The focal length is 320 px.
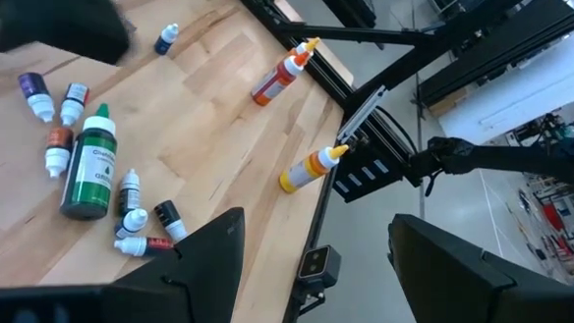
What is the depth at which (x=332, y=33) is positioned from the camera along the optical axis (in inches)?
24.70

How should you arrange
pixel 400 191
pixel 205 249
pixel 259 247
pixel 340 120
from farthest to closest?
pixel 400 191
pixel 340 120
pixel 259 247
pixel 205 249

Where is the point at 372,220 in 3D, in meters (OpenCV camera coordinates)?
(0.567, 0.394, 2.106)

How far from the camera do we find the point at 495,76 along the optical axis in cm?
347.5

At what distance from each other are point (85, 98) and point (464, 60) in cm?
394.5

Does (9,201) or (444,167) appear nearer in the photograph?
(9,201)

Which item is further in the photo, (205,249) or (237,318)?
(237,318)

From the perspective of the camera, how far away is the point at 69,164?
29.0 centimetres

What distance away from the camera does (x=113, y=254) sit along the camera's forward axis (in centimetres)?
28.8

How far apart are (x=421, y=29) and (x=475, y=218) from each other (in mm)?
3109

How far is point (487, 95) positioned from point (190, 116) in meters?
3.937

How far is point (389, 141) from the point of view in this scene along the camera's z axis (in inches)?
30.41

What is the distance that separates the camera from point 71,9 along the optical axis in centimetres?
17.8

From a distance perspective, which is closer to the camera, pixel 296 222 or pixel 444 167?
pixel 296 222

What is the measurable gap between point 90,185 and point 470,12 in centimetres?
58.9

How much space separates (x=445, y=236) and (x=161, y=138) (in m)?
0.351

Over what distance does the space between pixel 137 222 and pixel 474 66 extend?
3887mm

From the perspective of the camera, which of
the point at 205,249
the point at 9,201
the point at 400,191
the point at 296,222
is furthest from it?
the point at 400,191

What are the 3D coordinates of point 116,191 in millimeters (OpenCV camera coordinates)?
(-168, 30, 313)

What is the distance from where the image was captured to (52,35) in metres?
0.176

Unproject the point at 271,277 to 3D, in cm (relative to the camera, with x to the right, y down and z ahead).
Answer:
(-1.9, 14.5, 39.6)

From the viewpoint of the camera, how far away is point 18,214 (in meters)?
0.255

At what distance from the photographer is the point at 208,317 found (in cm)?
6.9
